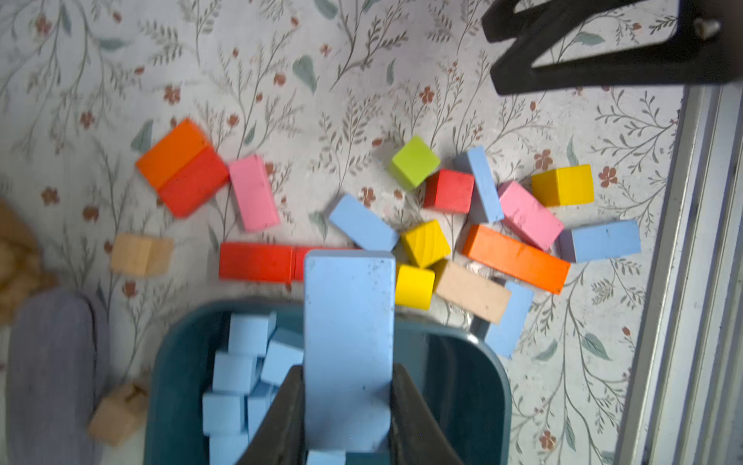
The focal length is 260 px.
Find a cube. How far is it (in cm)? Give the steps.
Position in the image: (414, 163)
Opposite edges: (399, 150), (426, 177)
Span in pixels = √((426 − 399)² + (177 − 150)²) = 38 px
Real span ≈ 3.0 cm
Distance from the camera = focal length × real span / span in pixels = 260 × 3.0 / 38 = 20.5 cm
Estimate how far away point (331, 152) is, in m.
0.23
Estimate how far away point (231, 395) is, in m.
0.20
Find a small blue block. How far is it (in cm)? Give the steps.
Position in the image: (610, 239)
Opposite edges: (597, 225), (602, 259)
Span in pixels = √((602 − 597)² + (259 − 225)²) = 34 px
Real span ≈ 2.9 cm
Distance from the camera = focal length × real span / span in pixels = 260 × 2.9 / 34 = 22.2 cm
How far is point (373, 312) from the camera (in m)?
0.08
